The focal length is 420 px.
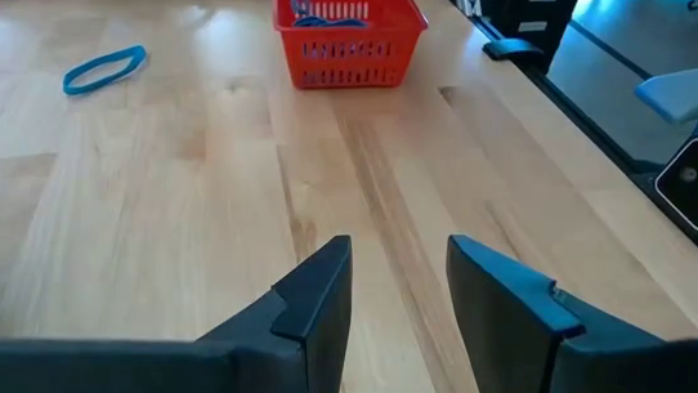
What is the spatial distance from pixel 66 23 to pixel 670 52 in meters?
2.79

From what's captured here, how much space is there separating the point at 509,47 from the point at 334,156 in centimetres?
22.8

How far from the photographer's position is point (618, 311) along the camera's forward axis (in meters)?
0.21

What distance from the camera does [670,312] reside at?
0.21 m

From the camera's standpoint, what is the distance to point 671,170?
0.25m

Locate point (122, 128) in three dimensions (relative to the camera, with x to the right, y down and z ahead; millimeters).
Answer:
(-158, -48, 295)

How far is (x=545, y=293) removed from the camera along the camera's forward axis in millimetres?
72

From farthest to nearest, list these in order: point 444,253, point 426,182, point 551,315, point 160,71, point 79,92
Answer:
point 160,71 → point 79,92 → point 426,182 → point 444,253 → point 551,315

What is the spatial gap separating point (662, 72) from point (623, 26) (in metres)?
0.55

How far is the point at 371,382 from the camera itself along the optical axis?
7.07 inches

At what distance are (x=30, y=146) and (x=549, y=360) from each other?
329 millimetres

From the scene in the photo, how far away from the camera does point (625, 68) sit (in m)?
2.03

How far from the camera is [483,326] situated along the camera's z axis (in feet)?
0.27

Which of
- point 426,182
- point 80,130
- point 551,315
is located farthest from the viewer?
point 80,130

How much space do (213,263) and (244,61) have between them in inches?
8.46

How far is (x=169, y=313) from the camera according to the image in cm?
19.9

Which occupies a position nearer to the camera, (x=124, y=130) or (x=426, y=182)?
(x=426, y=182)

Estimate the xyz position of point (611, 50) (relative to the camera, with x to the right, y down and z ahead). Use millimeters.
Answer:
(1406, -781, 2161)

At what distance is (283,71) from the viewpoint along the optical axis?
35.8 cm

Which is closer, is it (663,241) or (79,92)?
(663,241)

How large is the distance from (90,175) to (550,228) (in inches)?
11.09

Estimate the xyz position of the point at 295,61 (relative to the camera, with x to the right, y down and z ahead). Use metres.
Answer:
(-0.040, -0.101, 0.312)

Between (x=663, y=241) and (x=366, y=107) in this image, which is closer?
(x=663, y=241)
